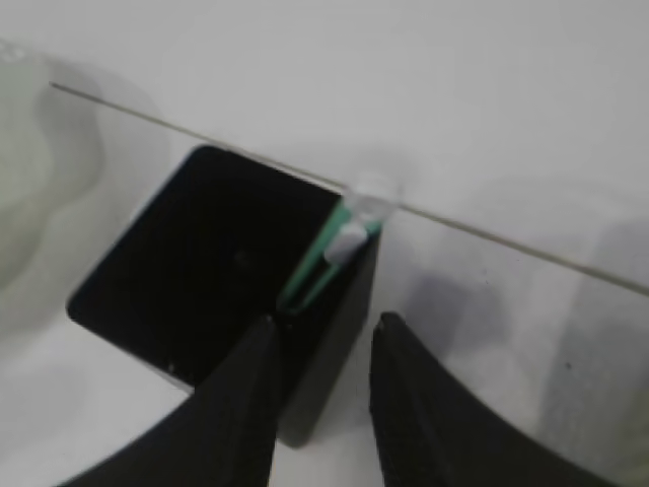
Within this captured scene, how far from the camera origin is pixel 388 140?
30.0 centimetres

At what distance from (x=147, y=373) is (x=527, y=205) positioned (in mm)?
213

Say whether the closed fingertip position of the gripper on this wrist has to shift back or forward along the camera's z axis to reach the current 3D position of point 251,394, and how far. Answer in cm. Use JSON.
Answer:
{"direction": "back", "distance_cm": 3.9}

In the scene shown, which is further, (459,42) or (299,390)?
(459,42)

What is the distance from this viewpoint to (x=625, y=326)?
237 mm

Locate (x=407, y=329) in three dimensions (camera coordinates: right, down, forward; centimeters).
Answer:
(1.7, 2.3, 10.7)

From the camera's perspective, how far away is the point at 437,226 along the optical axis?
267 millimetres

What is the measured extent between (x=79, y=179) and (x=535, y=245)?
0.857 feet

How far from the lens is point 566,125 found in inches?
11.69

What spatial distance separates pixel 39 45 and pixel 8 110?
9.9 cm

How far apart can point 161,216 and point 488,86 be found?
23.2 cm

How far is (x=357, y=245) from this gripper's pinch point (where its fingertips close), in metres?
0.043

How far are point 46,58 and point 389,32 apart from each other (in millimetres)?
243

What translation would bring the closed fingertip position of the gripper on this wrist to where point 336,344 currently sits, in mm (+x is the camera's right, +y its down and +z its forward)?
(4, 16, 52)

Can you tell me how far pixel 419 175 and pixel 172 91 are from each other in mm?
172

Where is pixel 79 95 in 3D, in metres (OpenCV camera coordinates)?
(-0.164, -0.085, 0.334)

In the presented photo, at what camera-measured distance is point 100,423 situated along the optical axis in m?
0.228

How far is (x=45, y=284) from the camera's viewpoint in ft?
0.868

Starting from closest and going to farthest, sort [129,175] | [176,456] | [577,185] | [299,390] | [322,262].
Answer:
1. [176,456]
2. [299,390]
3. [322,262]
4. [577,185]
5. [129,175]

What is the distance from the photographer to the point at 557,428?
0.714 feet

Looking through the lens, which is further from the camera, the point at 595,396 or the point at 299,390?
the point at 595,396

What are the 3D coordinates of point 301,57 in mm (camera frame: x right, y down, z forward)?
(-17, -113, 340)

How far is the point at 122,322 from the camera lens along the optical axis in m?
0.150

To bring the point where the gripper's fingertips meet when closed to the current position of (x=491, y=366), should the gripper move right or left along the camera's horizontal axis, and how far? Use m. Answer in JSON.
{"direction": "right", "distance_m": 0.077}

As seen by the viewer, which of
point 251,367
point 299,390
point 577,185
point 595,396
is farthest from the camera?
point 577,185

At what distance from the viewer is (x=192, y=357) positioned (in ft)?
0.471

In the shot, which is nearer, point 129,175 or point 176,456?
point 176,456
